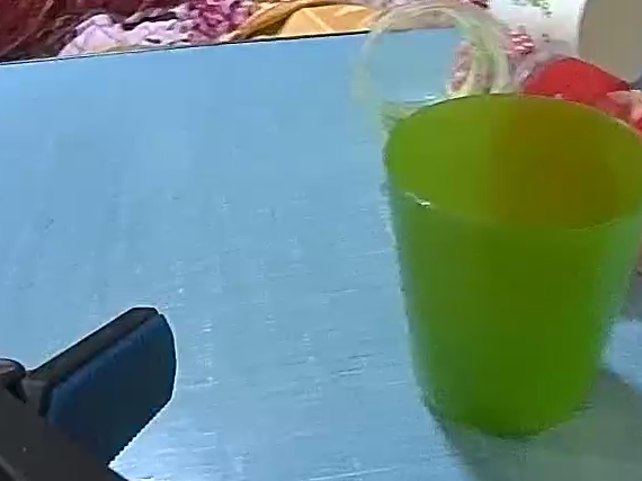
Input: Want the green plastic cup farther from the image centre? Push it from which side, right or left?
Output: Left.
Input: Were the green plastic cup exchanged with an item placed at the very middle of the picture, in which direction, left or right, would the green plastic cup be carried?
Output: Left.
